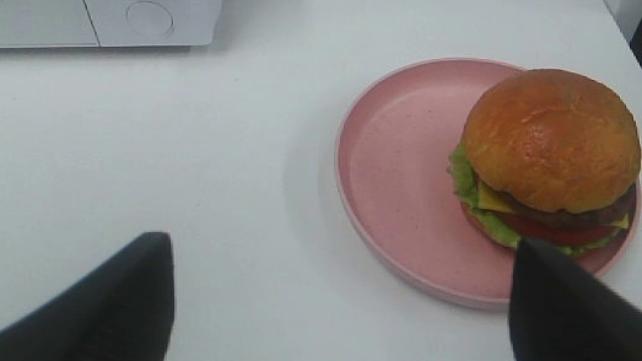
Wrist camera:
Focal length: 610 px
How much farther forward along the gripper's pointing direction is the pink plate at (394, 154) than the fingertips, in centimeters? 31.6cm
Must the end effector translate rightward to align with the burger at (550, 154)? Yes
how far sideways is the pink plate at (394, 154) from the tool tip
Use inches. Right by 1.6in
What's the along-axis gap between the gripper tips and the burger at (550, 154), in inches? 8.1in
